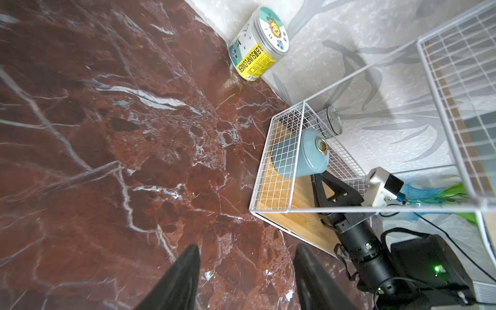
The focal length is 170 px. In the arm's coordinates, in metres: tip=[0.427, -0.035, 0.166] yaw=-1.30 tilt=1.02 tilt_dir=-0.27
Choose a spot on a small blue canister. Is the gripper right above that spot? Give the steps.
Small blue canister: pixel (314, 146)
Spot straight below the gripper: (165, 236)
Error right in the picture ≈ 0.183 m
Error up in the picture ≈ 0.120 m
Picture right, in the arm's axes = (cos(yaw), sin(yaw)) = (cos(-1.30), sin(-1.30)) = (0.267, -0.964)
Picture up, in the arm's axes = (-sin(yaw), cos(yaw)) = (0.964, 0.267)
Move = error right × picture right + error up × picture up = 0.183 × (0.267, -0.964) + 0.120 × (0.964, 0.267) = (0.165, -0.144) m
Goal = tip + move = (0.427, -0.035) + (0.165, -0.144) = (0.592, -0.179) m
Length of the move = √(0.165² + (-0.144)²) = 0.219 m
Lined up (within 0.02 m)? 0.219 ≥ 0.02, so no
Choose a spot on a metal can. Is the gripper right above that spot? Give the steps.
Metal can: pixel (259, 45)
Spot straight below the gripper: (165, 236)
Error right in the picture ≈ 0.086 m
Error up in the picture ≈ 0.273 m
Picture right, in the arm's axes = (cos(yaw), sin(yaw)) = (cos(-1.30), sin(-1.30)) = (0.267, -0.964)
Picture up, in the arm's axes = (-sin(yaw), cos(yaw)) = (0.964, 0.267)
Move = error right × picture right + error up × picture up = 0.086 × (0.267, -0.964) + 0.273 × (0.964, 0.267) = (0.286, -0.010) m
Goal = tip + move = (0.427, -0.035) + (0.286, -0.010) = (0.713, -0.045) m
Length of the move = √(0.286² + (-0.010)²) = 0.286 m
Lined up (within 0.02 m)? 0.286 ≥ 0.02, so no
